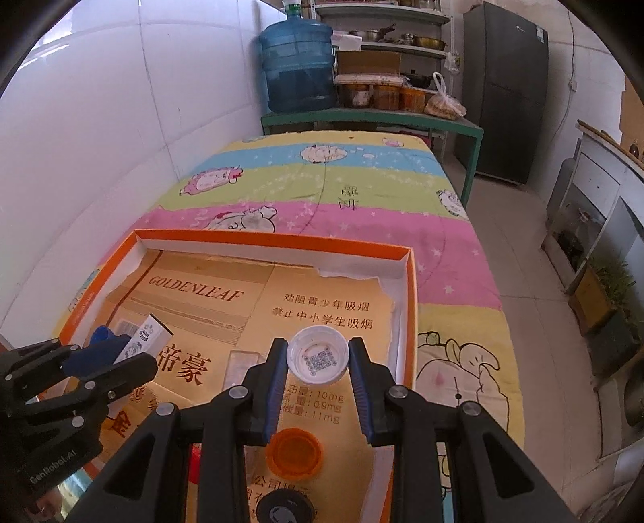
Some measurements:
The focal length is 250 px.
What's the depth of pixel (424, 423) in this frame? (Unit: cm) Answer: 6.1
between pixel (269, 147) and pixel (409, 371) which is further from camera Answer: pixel (269, 147)
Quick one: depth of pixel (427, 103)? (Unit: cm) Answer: 67.3
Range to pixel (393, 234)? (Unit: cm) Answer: 23.9
